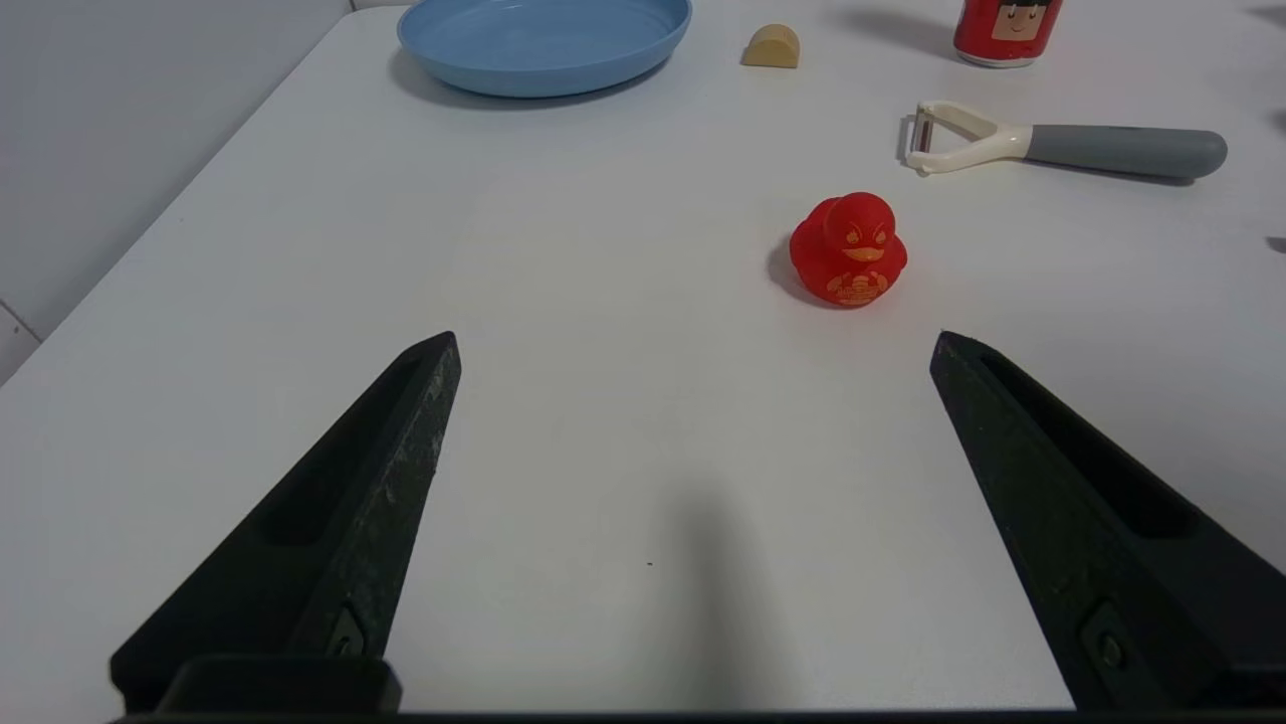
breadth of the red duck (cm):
3.8
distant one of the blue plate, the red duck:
blue plate
